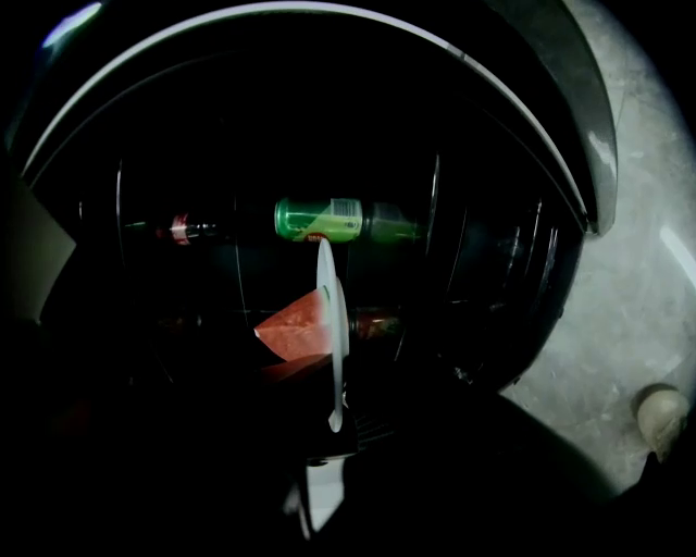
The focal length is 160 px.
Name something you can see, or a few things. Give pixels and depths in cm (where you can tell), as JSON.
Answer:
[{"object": "wedge", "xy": [295, 325], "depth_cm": 11.5}, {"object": "plate", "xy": [337, 349]}]

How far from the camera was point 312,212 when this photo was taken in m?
0.171

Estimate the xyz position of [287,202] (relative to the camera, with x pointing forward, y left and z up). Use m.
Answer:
(0.164, 0.065, 0.080)

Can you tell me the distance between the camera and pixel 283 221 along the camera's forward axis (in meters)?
0.169

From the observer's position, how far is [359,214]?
0.596 ft

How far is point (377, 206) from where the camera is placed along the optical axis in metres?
0.189

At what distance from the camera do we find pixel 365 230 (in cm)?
19.3

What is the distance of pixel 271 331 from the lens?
0.118m

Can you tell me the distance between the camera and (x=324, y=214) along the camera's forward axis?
17.3 centimetres

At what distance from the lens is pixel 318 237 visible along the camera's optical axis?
7.27 inches
